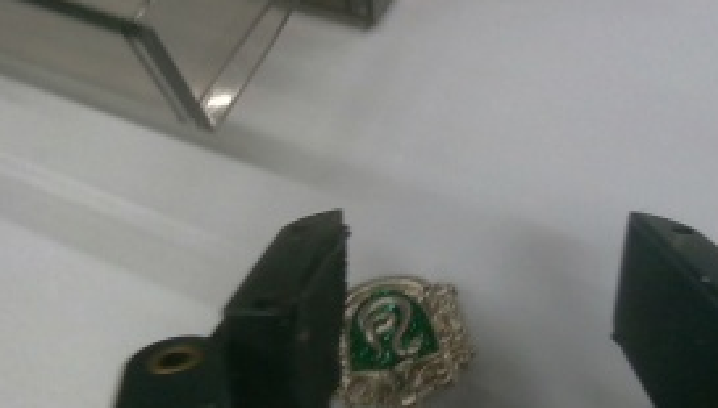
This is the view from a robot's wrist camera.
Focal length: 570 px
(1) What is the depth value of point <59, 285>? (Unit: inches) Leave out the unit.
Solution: 5.9
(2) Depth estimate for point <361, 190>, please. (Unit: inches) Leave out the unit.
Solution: 6.1
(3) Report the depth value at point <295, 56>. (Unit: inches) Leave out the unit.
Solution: 7.2
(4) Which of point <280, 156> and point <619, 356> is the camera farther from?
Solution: point <280, 156>
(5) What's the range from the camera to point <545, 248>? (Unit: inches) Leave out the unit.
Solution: 5.6
